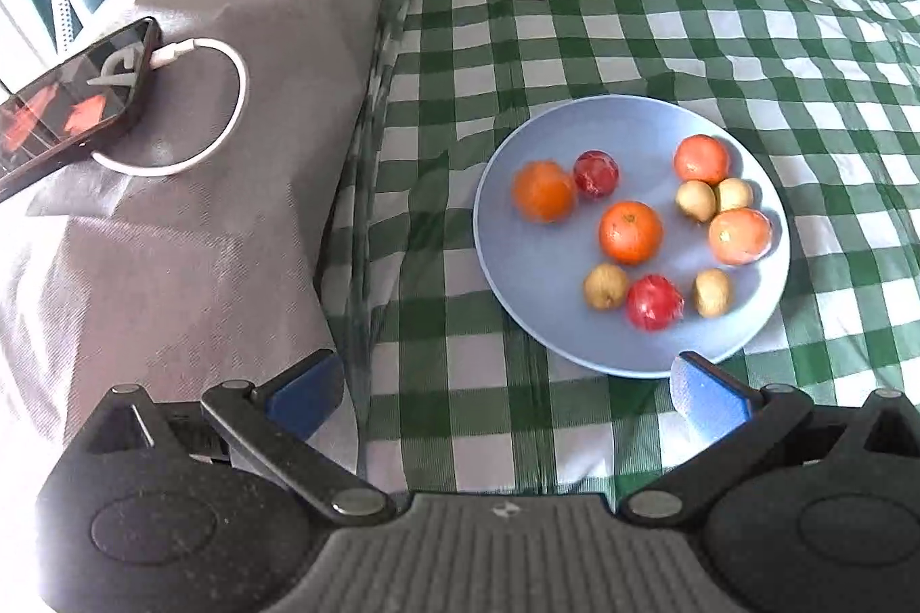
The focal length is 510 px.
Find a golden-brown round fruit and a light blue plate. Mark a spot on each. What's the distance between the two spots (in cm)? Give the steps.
Golden-brown round fruit: at (605, 287), depth: about 27.5 cm
Light blue plate: at (533, 266), depth: about 29.3 cm
Offset in the image plane: about 4.1 cm
Depth offset = 29.3 - 27.5 = 1.8 cm
Straight-line distance = sqrt(offset in the image plane^2 + depth offset^2) = sqrt(4.1^2 + 1.8^2) = 4.5 cm
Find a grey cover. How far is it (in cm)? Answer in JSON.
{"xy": [177, 284], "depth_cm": 16.8}
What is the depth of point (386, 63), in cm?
38.9
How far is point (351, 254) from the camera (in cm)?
29.9
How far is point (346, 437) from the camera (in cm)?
21.6
